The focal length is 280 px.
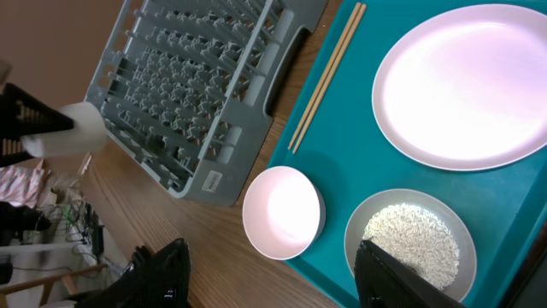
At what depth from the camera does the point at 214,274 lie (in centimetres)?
46.6

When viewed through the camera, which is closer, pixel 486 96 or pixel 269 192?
pixel 486 96

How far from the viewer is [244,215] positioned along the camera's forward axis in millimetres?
394

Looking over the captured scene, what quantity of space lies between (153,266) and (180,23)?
0.67 metres

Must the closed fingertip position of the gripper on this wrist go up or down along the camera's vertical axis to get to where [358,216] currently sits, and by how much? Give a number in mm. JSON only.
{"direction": "down", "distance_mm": 37}

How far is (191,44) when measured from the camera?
60.8 cm

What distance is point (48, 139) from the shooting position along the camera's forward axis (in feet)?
1.19

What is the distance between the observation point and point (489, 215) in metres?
0.28

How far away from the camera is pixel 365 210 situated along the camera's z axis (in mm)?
315

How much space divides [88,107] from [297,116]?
31.0 centimetres

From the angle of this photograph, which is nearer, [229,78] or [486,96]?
[486,96]

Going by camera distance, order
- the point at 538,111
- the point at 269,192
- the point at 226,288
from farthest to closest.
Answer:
the point at 226,288 → the point at 269,192 → the point at 538,111

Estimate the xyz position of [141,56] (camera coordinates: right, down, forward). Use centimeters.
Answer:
(-33.2, -24.7, 70.6)

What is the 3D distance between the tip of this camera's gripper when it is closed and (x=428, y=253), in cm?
26.6

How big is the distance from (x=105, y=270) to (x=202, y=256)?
1.98 meters

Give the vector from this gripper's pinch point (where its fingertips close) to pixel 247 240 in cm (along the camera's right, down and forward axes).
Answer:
(-3.7, 10.6, 34.8)

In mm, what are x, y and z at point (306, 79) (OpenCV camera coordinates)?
(56, -117, 441)

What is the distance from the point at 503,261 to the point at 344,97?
25.4cm

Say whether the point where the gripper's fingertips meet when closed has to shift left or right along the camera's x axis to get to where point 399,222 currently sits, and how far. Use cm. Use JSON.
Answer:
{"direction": "right", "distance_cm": 14.6}

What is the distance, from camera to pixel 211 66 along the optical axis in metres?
0.55

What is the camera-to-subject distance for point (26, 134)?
0.33 m

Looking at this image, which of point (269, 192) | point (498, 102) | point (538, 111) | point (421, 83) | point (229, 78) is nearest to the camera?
point (538, 111)

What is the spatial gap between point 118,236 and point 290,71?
55.1cm

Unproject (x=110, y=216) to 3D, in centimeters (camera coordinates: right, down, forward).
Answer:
(-40.2, 16.1, 69.1)

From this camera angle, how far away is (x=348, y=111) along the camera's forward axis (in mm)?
388

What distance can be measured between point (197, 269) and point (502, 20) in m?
0.55

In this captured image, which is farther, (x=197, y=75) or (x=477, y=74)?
(x=197, y=75)
